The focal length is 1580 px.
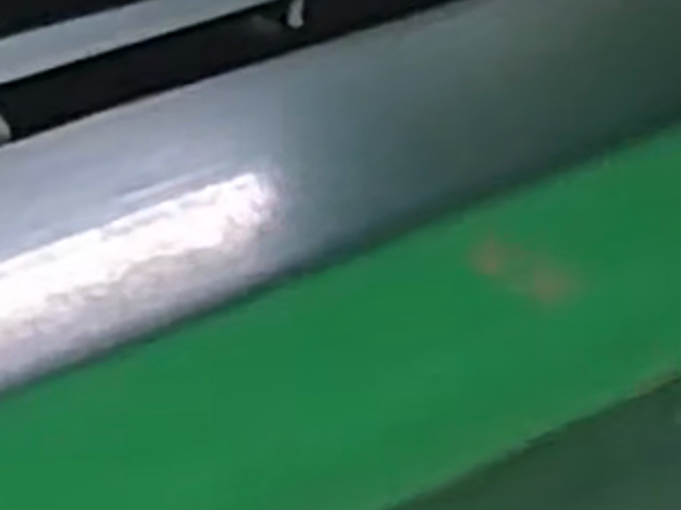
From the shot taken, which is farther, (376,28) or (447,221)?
(376,28)

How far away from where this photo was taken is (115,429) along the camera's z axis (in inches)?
23.41

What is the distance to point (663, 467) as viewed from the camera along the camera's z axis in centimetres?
57.7

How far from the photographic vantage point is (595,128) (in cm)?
75.8

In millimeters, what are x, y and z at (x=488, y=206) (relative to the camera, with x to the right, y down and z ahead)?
(68, -23, 723)

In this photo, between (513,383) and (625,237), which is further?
(625,237)

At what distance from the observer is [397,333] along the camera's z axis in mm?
639

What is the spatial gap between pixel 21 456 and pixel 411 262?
0.191 metres

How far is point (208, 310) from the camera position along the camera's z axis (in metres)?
0.661

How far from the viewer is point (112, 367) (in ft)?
2.078

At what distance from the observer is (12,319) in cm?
65.7

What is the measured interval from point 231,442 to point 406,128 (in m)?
0.248

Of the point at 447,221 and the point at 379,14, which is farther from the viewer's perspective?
the point at 379,14

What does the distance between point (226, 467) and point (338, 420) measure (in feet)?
0.157

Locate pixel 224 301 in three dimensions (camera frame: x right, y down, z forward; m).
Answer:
(-0.049, 0.019, 0.665)

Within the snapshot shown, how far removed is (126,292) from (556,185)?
210mm

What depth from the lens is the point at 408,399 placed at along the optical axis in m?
0.606

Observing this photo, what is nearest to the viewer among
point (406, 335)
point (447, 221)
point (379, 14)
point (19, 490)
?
point (19, 490)

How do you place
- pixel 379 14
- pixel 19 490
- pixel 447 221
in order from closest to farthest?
pixel 19 490 < pixel 447 221 < pixel 379 14

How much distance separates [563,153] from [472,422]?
19.9 cm

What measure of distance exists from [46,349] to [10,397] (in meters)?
0.029

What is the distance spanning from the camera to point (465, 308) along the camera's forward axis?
0.649 m

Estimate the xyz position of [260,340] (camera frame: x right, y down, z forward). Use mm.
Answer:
(-32, 34, 638)
